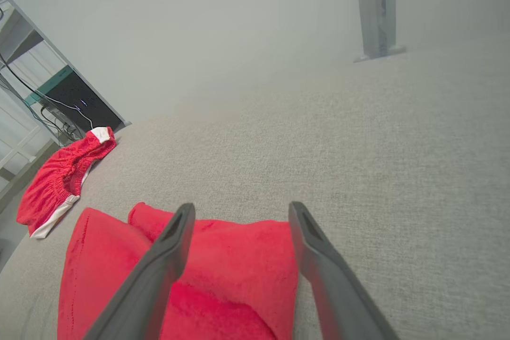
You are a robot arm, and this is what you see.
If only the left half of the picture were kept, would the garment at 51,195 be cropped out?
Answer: no
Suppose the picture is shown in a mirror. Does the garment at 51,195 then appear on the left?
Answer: no
